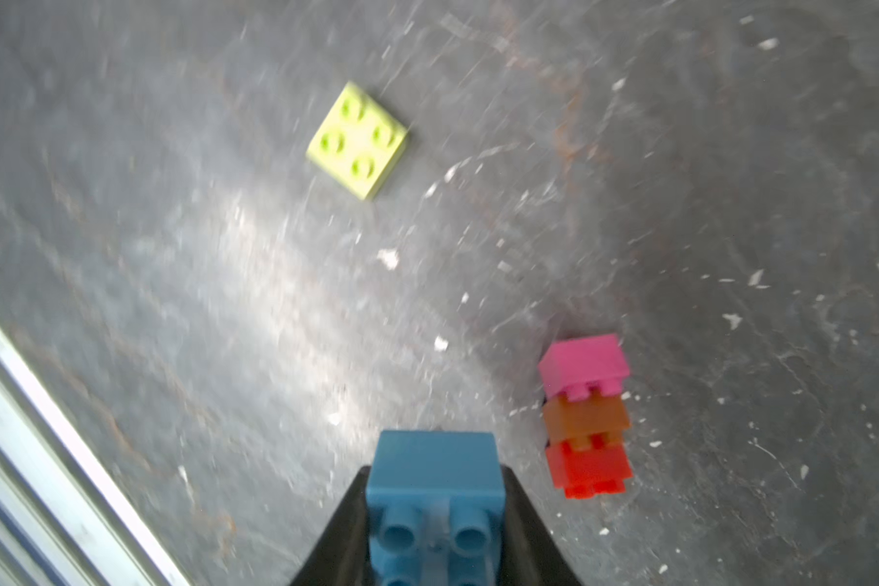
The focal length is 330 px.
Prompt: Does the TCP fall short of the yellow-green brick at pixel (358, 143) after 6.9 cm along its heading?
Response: Yes

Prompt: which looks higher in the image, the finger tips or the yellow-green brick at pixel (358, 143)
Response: The yellow-green brick at pixel (358, 143)

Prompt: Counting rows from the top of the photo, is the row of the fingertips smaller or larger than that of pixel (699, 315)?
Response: Larger

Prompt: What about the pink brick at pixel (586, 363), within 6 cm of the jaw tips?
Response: No

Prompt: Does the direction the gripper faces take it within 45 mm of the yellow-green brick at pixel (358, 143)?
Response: No

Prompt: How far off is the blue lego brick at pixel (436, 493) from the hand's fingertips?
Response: 2.3 cm

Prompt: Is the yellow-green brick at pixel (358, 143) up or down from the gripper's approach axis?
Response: Up

